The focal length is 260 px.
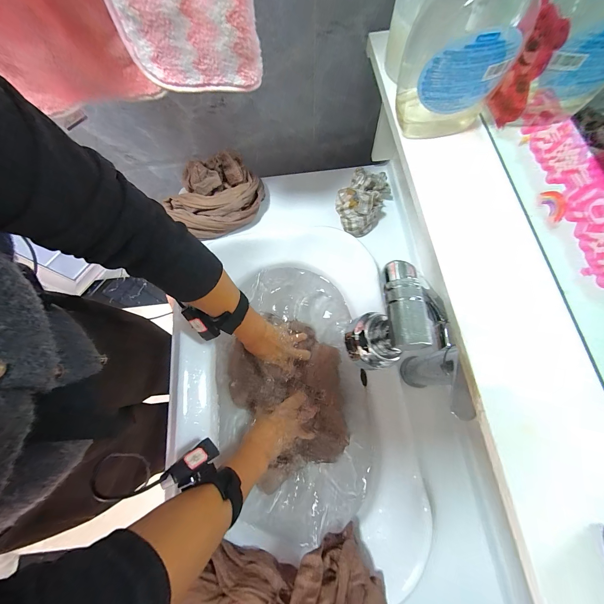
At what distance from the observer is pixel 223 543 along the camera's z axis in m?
0.337

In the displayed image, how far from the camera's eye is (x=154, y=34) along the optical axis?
251mm

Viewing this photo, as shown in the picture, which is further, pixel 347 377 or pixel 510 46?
pixel 347 377

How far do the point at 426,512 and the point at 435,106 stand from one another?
1.650ft

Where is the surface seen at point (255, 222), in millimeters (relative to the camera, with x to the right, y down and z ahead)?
(-99, -168, 554)

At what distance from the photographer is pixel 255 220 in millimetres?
551

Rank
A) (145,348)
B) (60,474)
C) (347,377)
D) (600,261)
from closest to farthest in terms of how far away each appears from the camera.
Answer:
1. (600,261)
2. (60,474)
3. (347,377)
4. (145,348)

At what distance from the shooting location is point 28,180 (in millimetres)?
173

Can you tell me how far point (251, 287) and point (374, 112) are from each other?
0.440 m

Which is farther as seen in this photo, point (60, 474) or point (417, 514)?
point (417, 514)

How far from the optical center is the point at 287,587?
30.7 cm

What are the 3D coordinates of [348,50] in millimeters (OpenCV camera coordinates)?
(77, -422, 441)

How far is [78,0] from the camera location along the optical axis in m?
0.254

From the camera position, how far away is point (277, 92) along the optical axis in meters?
0.490

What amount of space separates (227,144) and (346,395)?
0.559 metres

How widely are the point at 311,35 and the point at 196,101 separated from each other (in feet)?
0.711

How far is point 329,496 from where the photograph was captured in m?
0.426

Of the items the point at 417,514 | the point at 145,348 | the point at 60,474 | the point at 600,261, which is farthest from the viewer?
the point at 145,348

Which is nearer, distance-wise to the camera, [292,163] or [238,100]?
[238,100]

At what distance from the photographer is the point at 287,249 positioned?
1.682 feet

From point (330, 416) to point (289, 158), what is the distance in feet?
1.815

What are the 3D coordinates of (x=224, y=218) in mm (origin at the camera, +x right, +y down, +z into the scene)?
(-149, -162, 506)

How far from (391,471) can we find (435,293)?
31.2 cm
